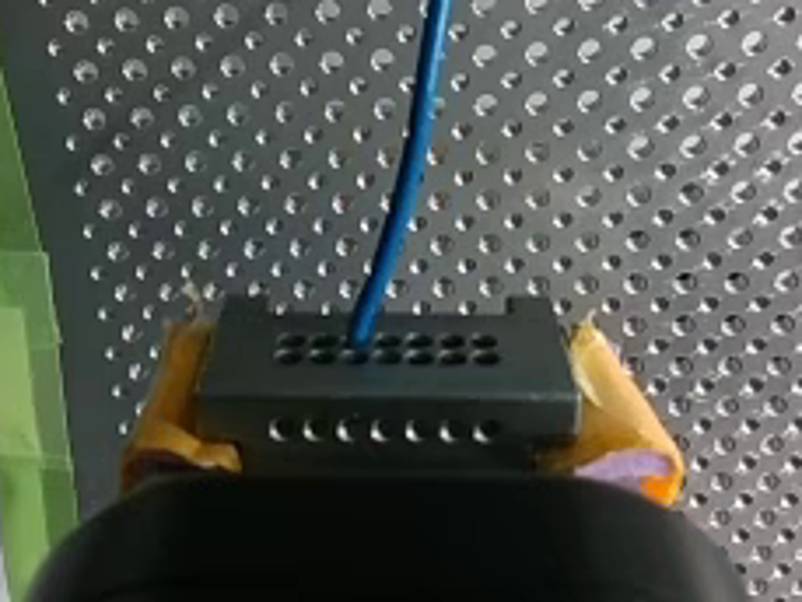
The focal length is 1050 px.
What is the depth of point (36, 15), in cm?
41.7
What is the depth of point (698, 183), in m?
0.422
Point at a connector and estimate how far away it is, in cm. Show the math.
Pixel: (390, 365)
Endpoints: (190, 385), (576, 385)
Apparent size = 576 - 190 = 386 px
True size ≈ 4.1 cm
Depth = focal length × true size / apparent size = 1050 × 4.1 / 386 = 11.2 cm
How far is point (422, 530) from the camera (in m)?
0.082
